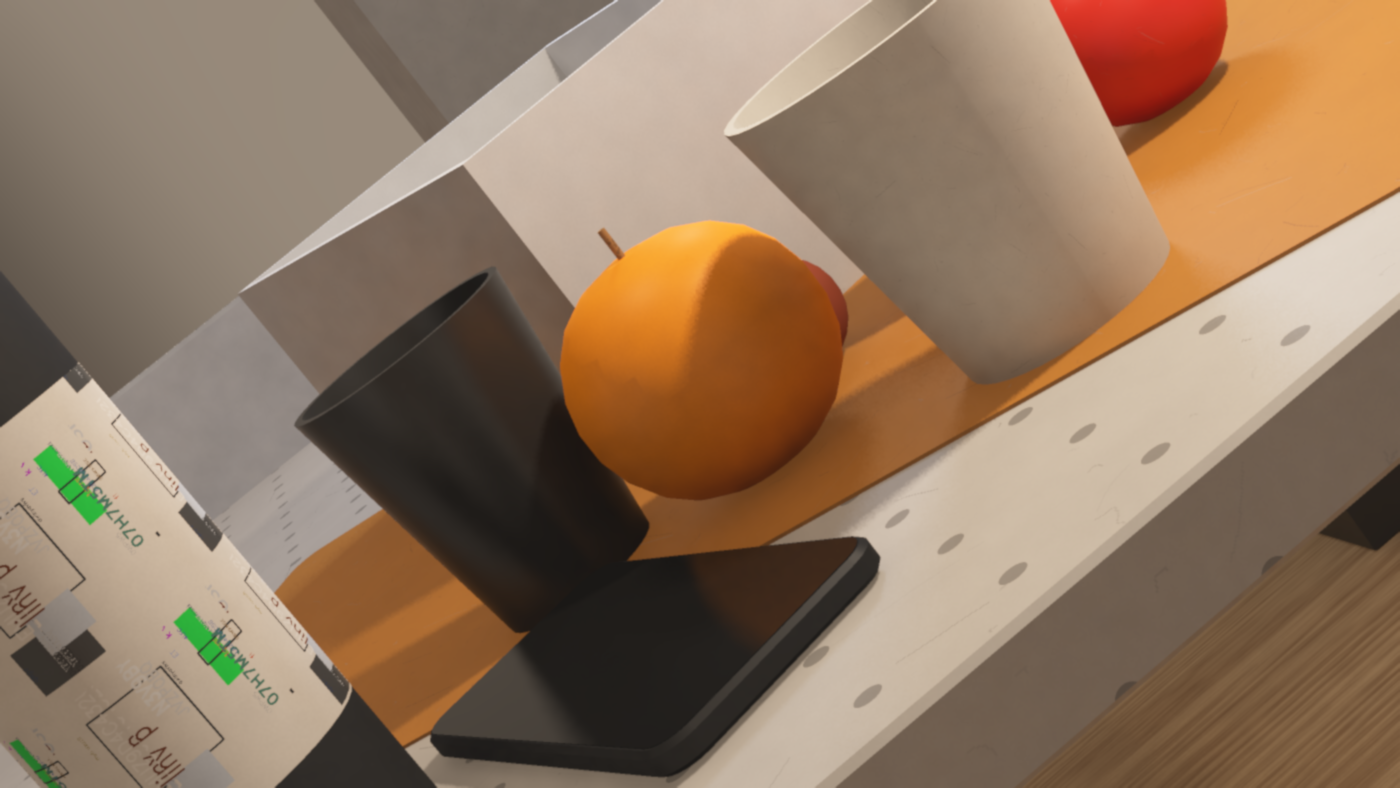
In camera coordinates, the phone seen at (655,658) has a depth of 540 millimeters.
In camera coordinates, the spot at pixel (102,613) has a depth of 531 millimeters.
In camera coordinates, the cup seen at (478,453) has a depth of 645 millimeters.
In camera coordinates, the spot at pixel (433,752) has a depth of 634 millimeters.
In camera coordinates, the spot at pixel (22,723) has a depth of 538 millimeters.
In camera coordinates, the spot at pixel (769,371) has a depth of 607 millimeters.
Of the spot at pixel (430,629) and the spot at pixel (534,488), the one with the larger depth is the spot at pixel (430,629).
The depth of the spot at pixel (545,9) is 3610 millimeters.
